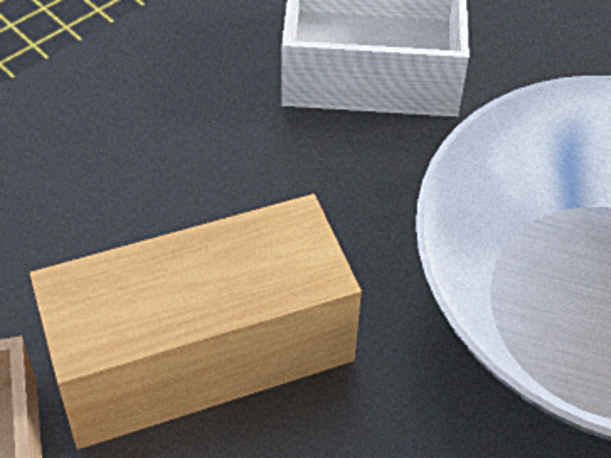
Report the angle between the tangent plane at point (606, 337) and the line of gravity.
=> 90 deg
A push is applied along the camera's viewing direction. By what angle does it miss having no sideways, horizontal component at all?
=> 38 deg
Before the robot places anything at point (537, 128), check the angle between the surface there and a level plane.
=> 57 deg
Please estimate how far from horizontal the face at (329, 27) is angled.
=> 0 deg
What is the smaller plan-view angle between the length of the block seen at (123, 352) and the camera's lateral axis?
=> 20 deg
